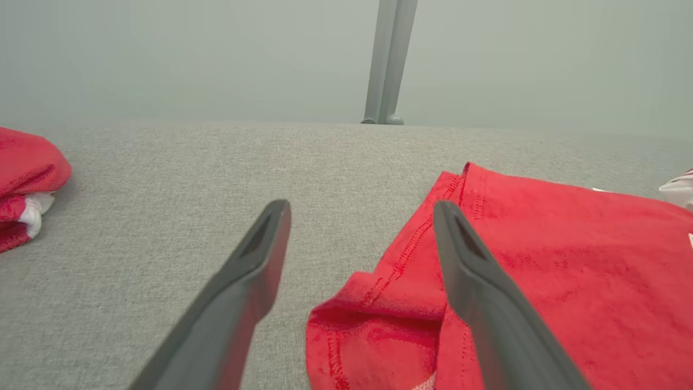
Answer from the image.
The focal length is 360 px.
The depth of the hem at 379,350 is 0.166 m.
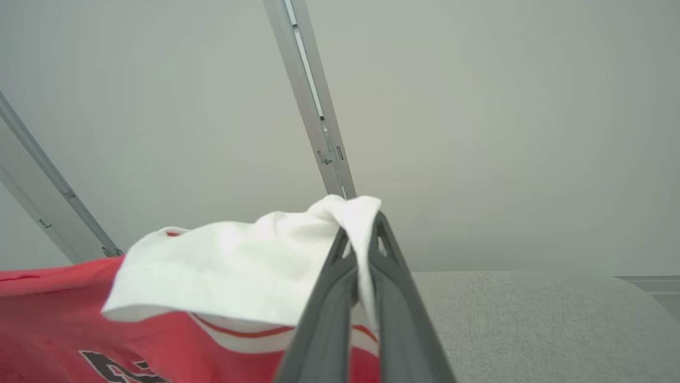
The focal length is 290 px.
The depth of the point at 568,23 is 0.382 m.
